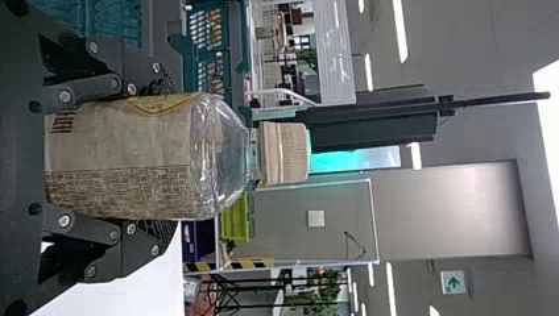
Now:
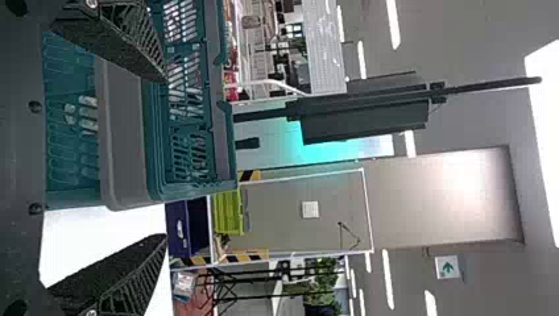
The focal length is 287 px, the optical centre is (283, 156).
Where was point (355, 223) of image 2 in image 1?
[360, 233]
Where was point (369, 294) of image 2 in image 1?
[372, 309]
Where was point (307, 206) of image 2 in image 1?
[313, 214]
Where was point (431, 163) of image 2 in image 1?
[437, 176]
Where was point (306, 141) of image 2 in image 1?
[314, 150]
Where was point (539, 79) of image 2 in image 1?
[548, 95]
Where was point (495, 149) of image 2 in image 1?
[502, 163]
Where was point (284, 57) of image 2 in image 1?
[291, 68]
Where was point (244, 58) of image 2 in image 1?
[257, 67]
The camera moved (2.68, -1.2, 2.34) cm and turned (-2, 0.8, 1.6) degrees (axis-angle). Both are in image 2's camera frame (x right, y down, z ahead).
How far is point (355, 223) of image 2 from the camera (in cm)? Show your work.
In image 1: (360, 233)
Lens distortion: small
Corrected for the turn = (360, 233) rotated by (2, -0.8, -1.6) degrees = (357, 220)
Shift in y = 220 - 223 = -3 px, too small to triangulate
Depth by eye ≈ 222.3 cm
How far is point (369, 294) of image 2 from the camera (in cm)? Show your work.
In image 1: (372, 309)
Lens distortion: small
Corrected for the turn = (372, 309) rotated by (2, -0.8, -1.6) degrees = (370, 293)
Shift in x = 370 - 369 = 1 px, too small to triangulate
Depth by eye ≈ 683.8 cm
